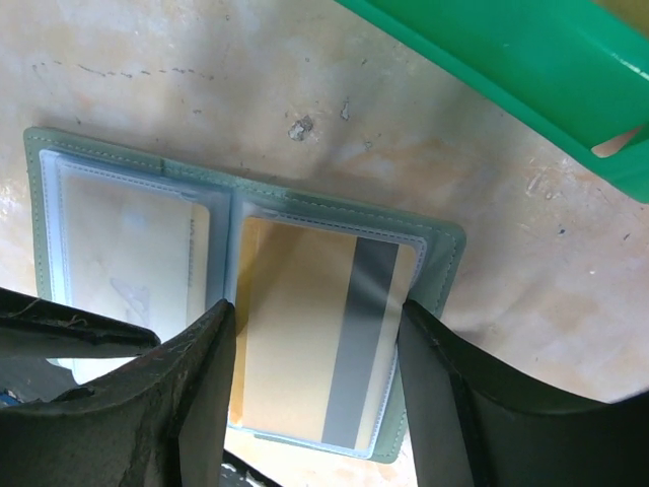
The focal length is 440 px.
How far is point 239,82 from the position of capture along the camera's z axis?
13.2cm

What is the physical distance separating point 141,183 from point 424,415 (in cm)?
11.7

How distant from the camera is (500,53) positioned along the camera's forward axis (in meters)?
0.077

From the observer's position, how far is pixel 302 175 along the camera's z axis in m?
0.140

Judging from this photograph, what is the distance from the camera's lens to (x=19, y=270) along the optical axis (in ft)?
0.665

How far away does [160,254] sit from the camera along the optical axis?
15.8 cm

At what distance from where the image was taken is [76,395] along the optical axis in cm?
7.3

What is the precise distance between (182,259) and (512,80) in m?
0.120

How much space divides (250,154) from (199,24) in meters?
0.040

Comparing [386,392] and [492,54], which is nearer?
[492,54]

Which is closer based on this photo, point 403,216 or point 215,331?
point 215,331

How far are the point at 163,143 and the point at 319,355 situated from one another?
9.1cm

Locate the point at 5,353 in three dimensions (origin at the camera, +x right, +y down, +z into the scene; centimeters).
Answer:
(-7.9, 2.7, 10.9)

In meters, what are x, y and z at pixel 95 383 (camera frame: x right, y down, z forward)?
(-0.042, 0.026, 0.081)

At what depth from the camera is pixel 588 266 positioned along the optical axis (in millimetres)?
127

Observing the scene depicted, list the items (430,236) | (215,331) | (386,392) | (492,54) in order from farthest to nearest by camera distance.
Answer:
(386,392)
(430,236)
(215,331)
(492,54)

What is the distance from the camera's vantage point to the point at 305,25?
0.120 meters

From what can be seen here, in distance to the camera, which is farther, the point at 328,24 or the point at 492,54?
the point at 328,24

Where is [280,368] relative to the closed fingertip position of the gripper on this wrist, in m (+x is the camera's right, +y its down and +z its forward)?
(-0.016, 0.024, 0.011)

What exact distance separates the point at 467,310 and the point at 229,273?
83 mm

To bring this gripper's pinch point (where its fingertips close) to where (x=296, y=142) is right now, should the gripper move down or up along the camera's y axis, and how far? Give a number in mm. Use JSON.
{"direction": "up", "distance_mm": 53}

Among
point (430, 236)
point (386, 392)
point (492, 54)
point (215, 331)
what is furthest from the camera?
point (386, 392)

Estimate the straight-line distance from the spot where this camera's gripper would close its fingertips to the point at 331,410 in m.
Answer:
0.044

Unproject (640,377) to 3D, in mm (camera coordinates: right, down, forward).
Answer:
(103, 44, 139)

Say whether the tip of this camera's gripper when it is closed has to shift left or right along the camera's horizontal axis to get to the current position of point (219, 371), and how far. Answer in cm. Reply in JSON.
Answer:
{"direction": "left", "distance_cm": 2.6}

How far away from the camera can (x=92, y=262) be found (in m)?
0.169

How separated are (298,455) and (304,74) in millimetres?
170
